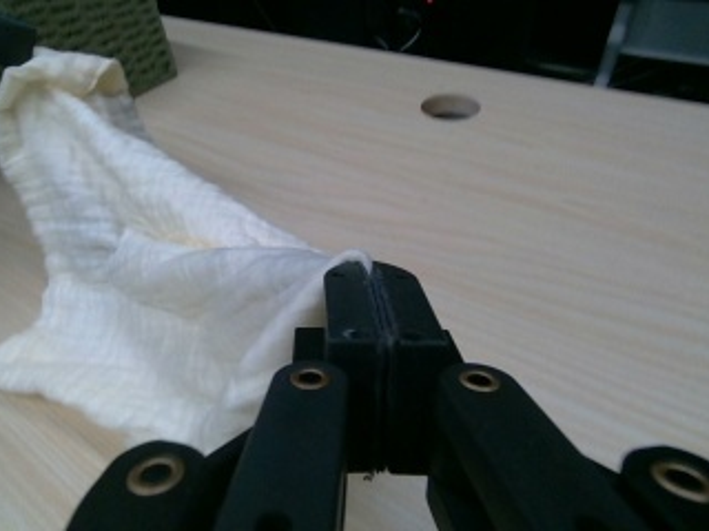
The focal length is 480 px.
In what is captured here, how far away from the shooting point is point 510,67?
4.745ft

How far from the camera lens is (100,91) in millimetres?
252

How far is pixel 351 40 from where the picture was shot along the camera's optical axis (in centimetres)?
145.1

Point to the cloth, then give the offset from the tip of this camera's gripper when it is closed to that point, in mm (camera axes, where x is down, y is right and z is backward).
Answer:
[125, 341], offset (29, -113, -114)

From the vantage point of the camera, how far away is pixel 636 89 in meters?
1.67

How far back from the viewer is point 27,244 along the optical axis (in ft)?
1.03

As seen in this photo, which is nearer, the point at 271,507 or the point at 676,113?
the point at 271,507

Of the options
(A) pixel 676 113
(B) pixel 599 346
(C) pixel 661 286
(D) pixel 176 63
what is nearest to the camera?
(B) pixel 599 346

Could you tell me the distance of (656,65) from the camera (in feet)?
5.38

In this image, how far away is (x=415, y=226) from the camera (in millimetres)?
307

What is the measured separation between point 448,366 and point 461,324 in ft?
0.59

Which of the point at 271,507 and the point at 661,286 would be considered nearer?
the point at 271,507

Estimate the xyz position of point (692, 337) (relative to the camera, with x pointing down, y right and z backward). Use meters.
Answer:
(0.035, 0.161, -0.243)

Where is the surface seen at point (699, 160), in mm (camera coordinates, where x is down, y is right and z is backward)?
(-71, 232, -343)

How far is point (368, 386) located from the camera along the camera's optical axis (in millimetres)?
81

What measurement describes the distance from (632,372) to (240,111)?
14.13 inches

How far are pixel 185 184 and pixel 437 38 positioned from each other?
1567mm

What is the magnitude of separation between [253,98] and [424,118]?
6.33 inches
